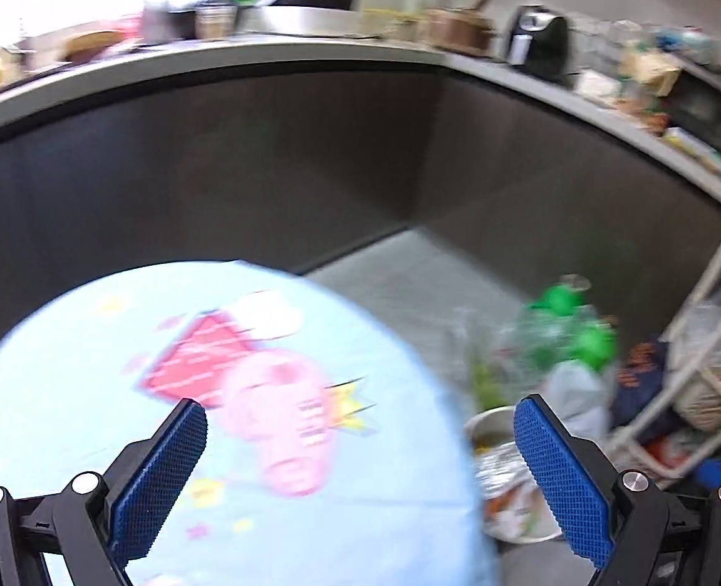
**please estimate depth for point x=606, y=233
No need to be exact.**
Point x=606, y=233 lies at roughly 1.08m from the camera.

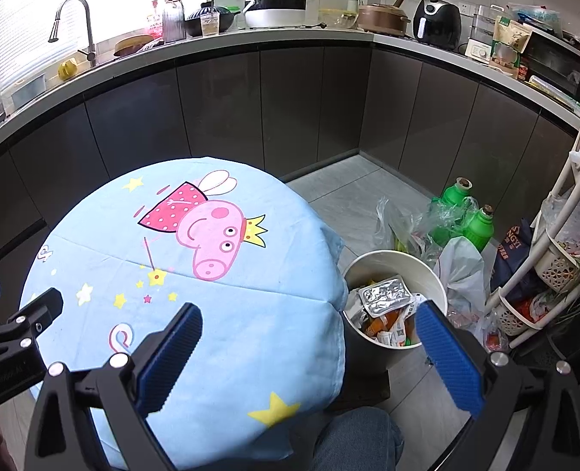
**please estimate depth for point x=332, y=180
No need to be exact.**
Point x=332, y=180 lies at roughly 1.45m from the camera.

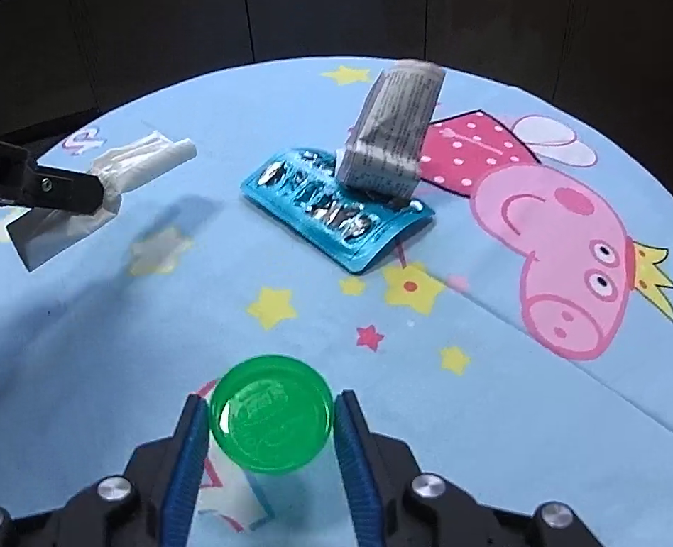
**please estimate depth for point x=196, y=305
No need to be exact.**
Point x=196, y=305 lies at roughly 0.20m from the camera.

